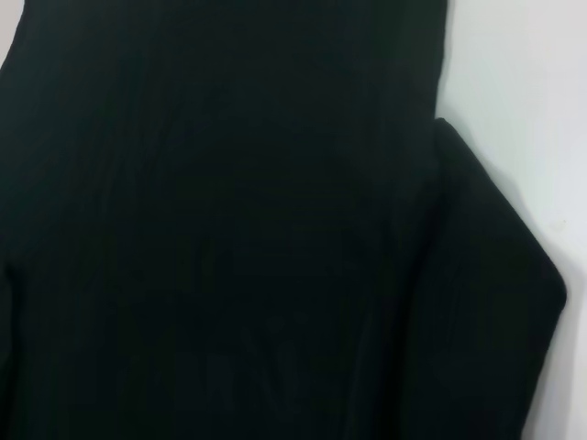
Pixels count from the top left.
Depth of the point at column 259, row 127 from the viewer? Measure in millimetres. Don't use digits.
Three hundred forty-five millimetres
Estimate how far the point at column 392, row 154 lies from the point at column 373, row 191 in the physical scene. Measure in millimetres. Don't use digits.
Twenty-one millimetres
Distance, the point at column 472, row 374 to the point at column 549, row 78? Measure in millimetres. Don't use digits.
One hundred thirty-six millimetres
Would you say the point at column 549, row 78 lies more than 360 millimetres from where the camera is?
No
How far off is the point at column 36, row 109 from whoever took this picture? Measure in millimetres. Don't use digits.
Five hundred thirty-six millimetres
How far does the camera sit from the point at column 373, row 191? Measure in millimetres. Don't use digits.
Two hundred seventy-five millimetres
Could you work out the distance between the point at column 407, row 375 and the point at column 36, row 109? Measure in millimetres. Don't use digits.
Four hundred fifty-nine millimetres
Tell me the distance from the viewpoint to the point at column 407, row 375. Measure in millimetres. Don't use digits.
Two hundred twenty-eight millimetres
